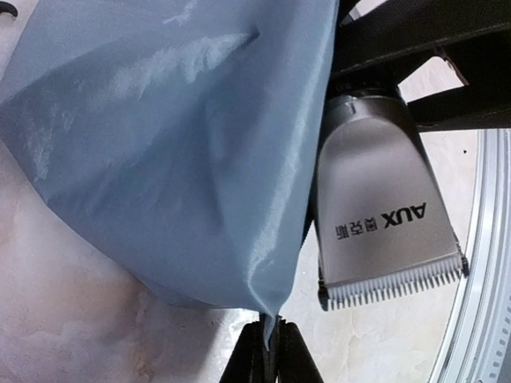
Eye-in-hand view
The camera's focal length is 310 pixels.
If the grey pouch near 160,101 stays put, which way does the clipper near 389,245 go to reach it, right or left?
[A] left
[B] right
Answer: [A]
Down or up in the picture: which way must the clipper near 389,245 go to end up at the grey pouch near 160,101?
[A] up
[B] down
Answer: [A]
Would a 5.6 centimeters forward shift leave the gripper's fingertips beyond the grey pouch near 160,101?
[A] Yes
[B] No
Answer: [A]
